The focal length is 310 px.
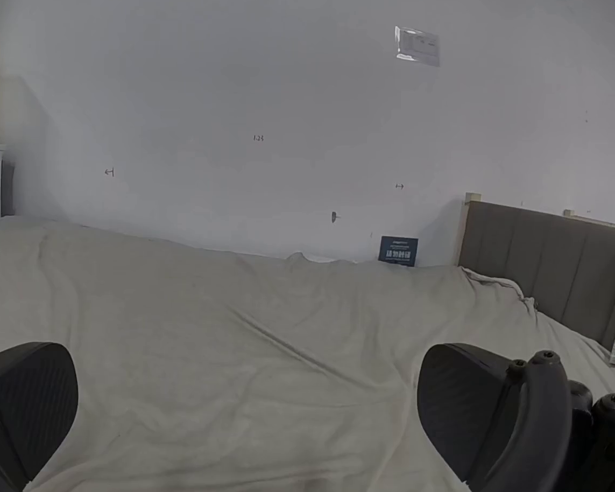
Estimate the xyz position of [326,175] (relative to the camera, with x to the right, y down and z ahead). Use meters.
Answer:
(0.080, -0.283, 1.219)

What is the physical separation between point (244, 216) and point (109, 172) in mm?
638

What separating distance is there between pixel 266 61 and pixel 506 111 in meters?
1.19

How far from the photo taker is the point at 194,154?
3.727 feet

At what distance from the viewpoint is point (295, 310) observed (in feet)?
2.38

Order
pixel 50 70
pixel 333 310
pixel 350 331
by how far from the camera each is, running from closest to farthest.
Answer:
1. pixel 350 331
2. pixel 333 310
3. pixel 50 70

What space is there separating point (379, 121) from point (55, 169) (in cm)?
150.8

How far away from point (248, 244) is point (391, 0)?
1.29 meters

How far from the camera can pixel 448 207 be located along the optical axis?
1.31 m

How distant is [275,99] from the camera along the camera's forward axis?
3.689ft

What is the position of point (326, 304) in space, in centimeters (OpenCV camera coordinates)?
(5.2, 15.1, 78.4)

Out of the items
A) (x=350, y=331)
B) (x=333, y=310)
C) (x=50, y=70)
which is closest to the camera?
(x=350, y=331)

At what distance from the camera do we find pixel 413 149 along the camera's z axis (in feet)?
4.06

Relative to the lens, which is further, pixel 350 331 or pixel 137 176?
pixel 137 176

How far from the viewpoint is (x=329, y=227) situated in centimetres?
126.9

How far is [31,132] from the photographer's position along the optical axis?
1.00 metres

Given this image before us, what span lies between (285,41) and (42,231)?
1.25 m

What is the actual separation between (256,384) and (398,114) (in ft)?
3.82

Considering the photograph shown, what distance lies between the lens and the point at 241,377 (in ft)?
1.51

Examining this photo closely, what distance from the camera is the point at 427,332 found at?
66.9cm

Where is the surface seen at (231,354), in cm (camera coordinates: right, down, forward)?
(-12.7, 19.5, 51.4)

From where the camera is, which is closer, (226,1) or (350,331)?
(350,331)
